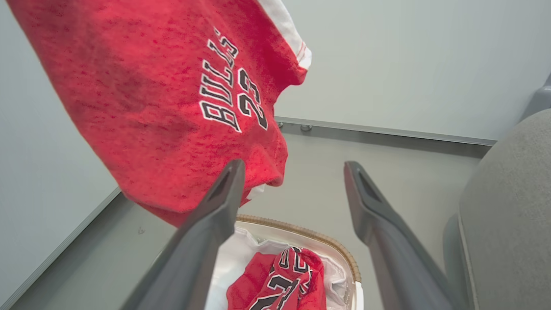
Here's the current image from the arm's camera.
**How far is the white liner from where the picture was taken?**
18.2 inches

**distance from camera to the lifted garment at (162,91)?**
4.9 inches

